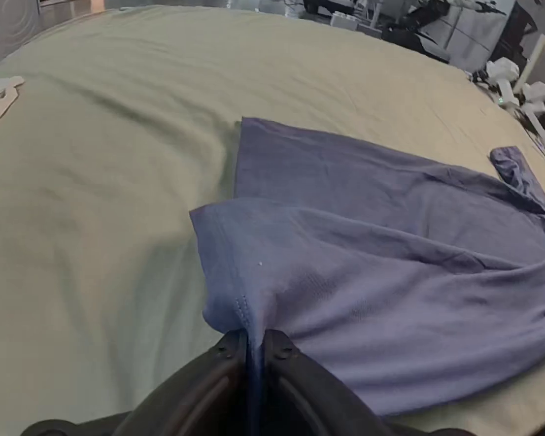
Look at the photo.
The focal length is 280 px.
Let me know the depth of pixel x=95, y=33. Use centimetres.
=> Depth: 51.8 centimetres.
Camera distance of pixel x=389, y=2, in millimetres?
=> 3094 millimetres.
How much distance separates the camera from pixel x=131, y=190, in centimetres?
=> About 23.4 centimetres from the camera.
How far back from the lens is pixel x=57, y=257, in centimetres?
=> Estimated at 18.0 centimetres.
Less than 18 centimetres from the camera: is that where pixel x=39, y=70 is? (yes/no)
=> No.
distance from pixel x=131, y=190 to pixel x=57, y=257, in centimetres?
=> The distance is about 9.0 centimetres.
